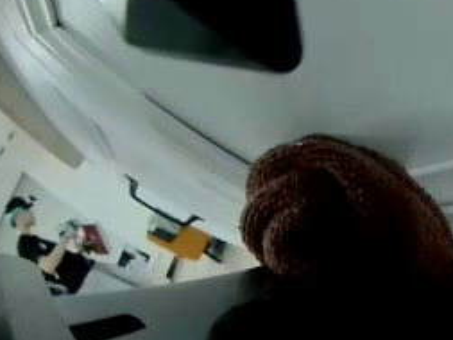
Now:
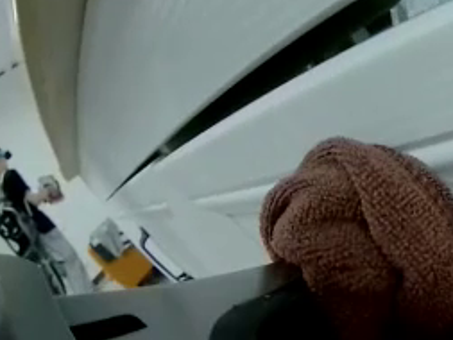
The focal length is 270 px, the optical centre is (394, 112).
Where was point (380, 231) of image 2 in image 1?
moved
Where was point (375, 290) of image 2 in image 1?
moved
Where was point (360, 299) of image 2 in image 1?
moved
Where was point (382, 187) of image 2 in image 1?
moved
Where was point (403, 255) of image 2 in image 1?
moved
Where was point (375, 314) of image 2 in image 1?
moved
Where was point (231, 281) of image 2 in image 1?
on the gripper
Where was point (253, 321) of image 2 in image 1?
on the gripper
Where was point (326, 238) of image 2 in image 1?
moved
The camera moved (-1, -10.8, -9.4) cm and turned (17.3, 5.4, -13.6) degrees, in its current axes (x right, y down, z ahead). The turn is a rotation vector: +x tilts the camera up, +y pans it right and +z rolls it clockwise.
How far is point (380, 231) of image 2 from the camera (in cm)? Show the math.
Match in image 1: it moved, so can't triangulate
Estimated depth ~ 7.6 cm
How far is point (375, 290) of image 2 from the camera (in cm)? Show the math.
Match in image 1: it moved, so can't triangulate
Estimated depth ~ 7.4 cm
